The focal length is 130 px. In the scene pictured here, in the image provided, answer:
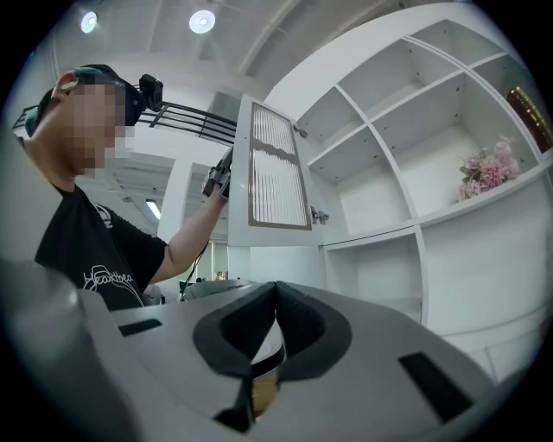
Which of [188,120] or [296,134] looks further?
[188,120]

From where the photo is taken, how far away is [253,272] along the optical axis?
4.350ft

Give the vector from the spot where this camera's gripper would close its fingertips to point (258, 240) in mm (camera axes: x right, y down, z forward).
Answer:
(-31, -3, 183)

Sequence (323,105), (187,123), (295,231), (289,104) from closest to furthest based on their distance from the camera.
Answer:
1. (295,231)
2. (323,105)
3. (289,104)
4. (187,123)

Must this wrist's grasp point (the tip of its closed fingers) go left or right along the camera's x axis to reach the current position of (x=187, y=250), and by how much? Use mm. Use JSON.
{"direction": "left", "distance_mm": 254}

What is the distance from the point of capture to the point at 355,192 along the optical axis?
1.784 ft

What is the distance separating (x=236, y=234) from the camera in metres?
0.27

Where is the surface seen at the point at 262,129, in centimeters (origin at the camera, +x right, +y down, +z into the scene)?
(-4.9, -32.6, 42.5)

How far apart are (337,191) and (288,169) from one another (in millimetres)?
321

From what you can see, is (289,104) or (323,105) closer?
(323,105)

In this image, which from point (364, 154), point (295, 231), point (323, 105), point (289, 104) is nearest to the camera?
point (295, 231)

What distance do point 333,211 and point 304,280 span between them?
461mm

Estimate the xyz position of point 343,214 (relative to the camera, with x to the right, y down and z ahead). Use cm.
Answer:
(31.9, -1.8, 57.2)

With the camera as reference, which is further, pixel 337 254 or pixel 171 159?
pixel 171 159

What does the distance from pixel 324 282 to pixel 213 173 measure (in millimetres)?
476

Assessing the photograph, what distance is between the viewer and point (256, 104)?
0.46m

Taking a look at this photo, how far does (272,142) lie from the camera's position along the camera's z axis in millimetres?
432

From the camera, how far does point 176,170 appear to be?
122.9 cm

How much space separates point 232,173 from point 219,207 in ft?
0.39

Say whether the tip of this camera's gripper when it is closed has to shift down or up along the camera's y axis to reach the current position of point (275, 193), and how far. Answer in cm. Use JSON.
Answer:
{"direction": "up", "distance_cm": 12.2}

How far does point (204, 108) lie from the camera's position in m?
2.15

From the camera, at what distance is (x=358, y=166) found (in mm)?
488

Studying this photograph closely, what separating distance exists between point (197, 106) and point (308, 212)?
3.36 meters

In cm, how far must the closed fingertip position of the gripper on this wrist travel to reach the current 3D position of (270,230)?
21.0

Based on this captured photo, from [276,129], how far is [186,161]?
141.1 cm

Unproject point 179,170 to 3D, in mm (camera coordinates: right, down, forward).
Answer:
(-1104, -551, 1249)

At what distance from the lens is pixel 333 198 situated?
55.0 cm
